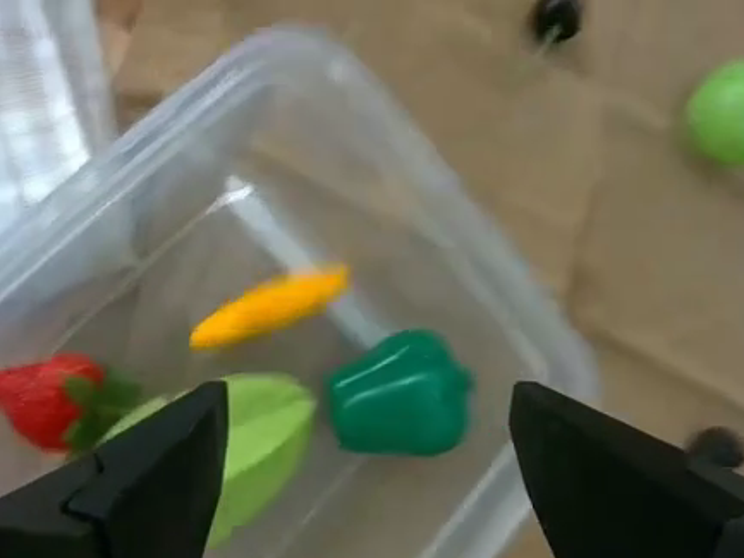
What distance is the dark green pepper at x=399, y=395 from the camera at? Answer in a sentence.
Answer: Looking through the camera, the dark green pepper at x=399, y=395 is about 8.1 inches away.
How far apart, point to point, are the red strawberry at x=43, y=394 and the dark green pepper at x=399, y=395? Answer in a sentence.
Answer: As the crow flies, the red strawberry at x=43, y=394 to the dark green pepper at x=399, y=395 is 4.7 inches.
What's the dark green pepper at x=399, y=395's width? Answer in a sentence.
Answer: To fit around the dark green pepper at x=399, y=395, the fingers should spread 2.2 inches.
